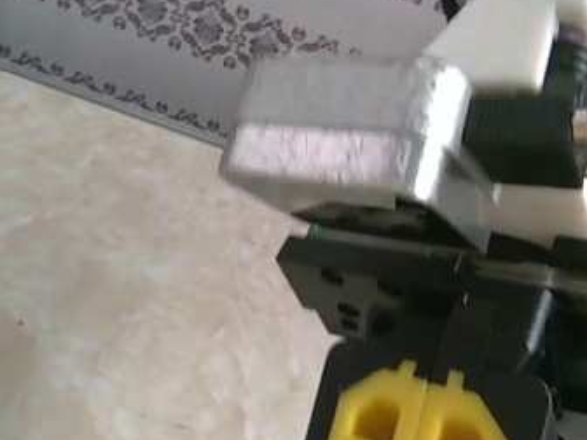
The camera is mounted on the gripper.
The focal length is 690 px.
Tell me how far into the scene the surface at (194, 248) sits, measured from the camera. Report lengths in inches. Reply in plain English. In this image, the depth of the surface at (194, 248) is roughly 22.2 inches.
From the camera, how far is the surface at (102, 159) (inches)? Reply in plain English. By my estimate, the surface at (102, 159) is 24.3 inches from the camera.
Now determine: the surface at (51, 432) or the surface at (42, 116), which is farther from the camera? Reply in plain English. Of the surface at (51, 432) and the surface at (42, 116), the one sitting further away is the surface at (42, 116).
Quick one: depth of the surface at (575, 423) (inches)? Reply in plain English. The estimated depth of the surface at (575, 423) from the camera is 6.8 inches.
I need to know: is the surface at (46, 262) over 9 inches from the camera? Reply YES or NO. YES
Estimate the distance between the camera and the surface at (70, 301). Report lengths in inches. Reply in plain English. Seen from the camera, the surface at (70, 301) lies at a depth of 19.1 inches.
